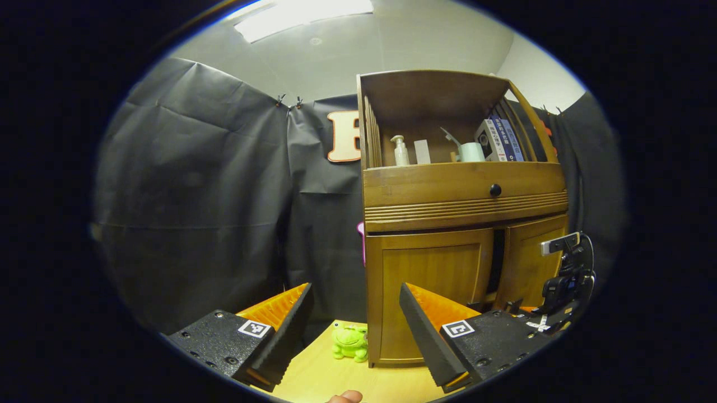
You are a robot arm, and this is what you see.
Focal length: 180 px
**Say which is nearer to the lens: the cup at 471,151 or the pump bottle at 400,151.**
Should be the cup.

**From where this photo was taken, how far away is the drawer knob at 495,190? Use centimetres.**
28.0 cm.

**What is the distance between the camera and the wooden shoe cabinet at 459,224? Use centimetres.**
About 29.9 cm from the camera.

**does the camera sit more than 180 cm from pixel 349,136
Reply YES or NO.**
NO

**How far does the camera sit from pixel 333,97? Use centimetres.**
Pixel 333,97 sits about 90.0 cm away.

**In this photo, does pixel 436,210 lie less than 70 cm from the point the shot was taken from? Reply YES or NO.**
YES

